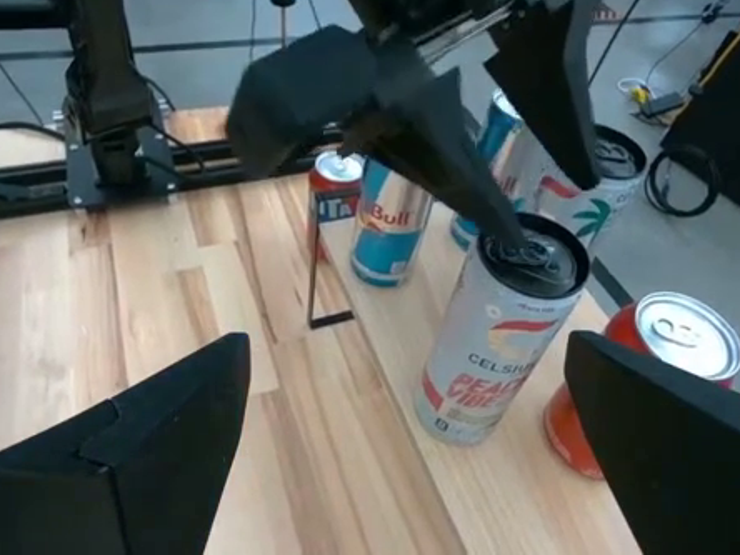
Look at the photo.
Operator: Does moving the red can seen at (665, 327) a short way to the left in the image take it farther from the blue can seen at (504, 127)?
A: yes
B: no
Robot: B
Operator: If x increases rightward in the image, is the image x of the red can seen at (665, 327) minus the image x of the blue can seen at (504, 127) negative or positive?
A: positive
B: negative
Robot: A
